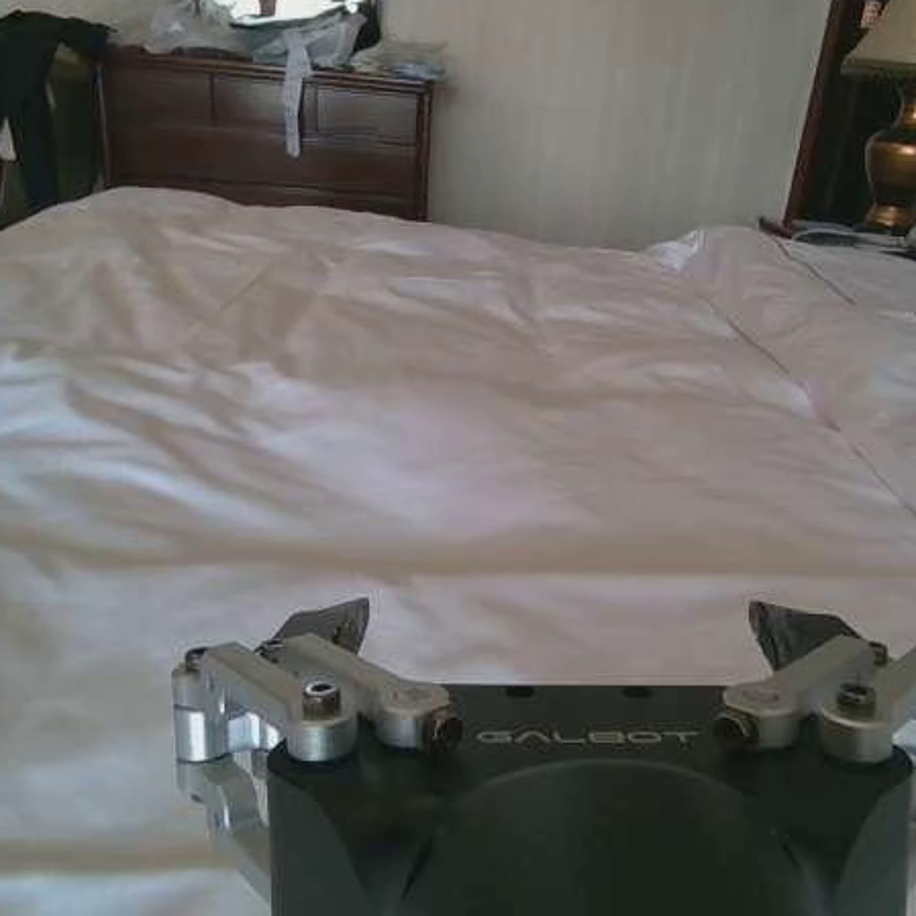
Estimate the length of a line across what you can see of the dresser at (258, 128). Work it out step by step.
True span ~ 116.1 cm
Edges: (100, 114), (429, 145)
Apparent span = sqrt((429 - 100)**2 + (145 - 114)**2) = 330 px
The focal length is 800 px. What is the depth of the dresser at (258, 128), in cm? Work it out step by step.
Depth = focal length * true span / apparent span = 800 * 116.1 / 330 = 281.5 cm
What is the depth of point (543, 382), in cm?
78.5
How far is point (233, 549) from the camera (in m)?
0.482
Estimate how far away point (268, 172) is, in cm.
290.1
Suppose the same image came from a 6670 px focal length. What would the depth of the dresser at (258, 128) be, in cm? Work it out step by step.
Depth = focal length * true span / apparent span = 6670 * 116.1 / 330 = 2346.6 cm
